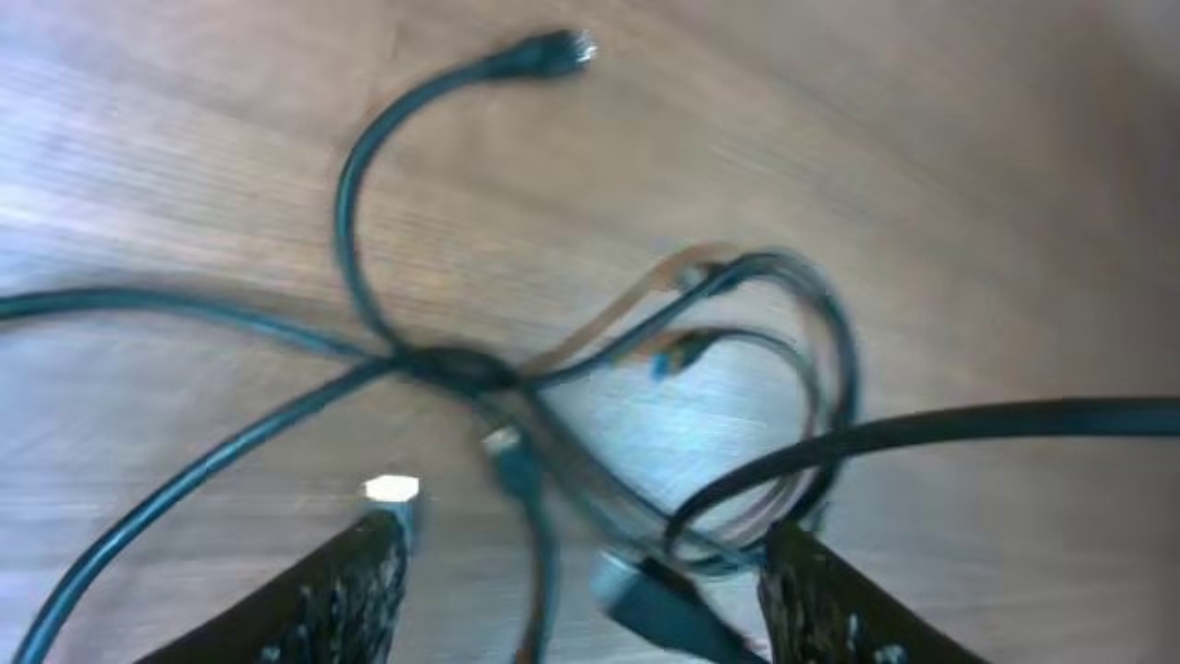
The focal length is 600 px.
Prompt: How wide must the gripper open to fit around the small plug at 550,54?
Response: 0.7 inches.

